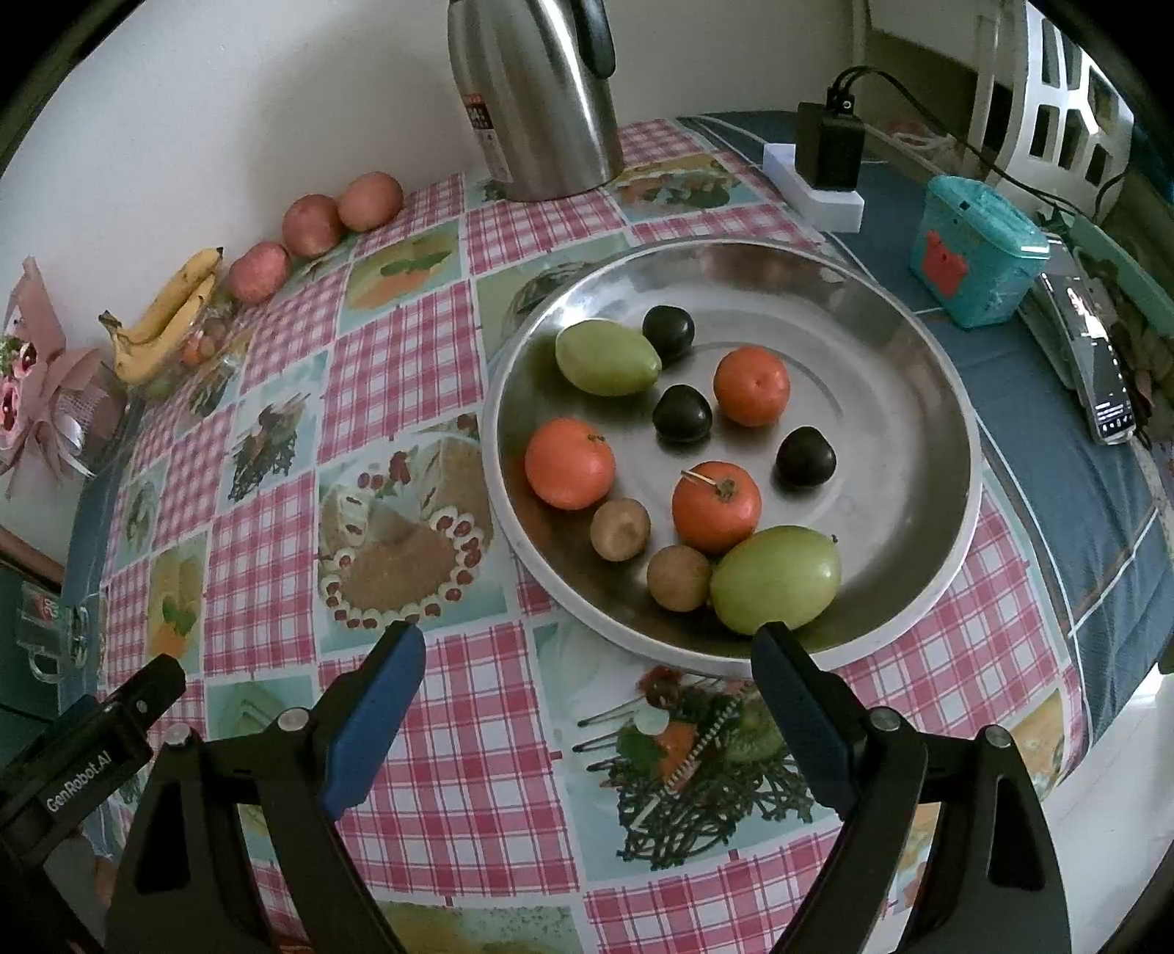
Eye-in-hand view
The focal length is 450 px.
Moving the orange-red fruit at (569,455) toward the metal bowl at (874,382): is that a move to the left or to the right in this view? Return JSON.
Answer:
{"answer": "right"}
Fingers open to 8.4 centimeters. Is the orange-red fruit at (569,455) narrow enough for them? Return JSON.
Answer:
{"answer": true}
